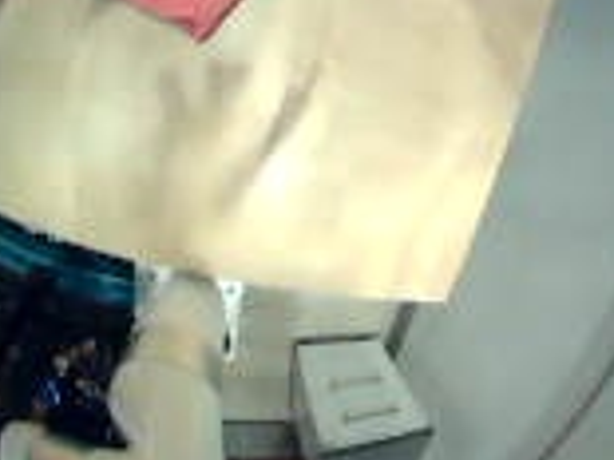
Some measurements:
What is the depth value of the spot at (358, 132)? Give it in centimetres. 29.9 cm
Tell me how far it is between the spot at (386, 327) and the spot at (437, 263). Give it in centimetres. 107.3 cm
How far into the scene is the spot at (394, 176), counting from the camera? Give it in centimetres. 32.2 cm
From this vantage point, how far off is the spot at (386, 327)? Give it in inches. 53.2 in
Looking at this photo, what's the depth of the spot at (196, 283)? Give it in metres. 0.338 m
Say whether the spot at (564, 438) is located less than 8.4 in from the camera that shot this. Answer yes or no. No
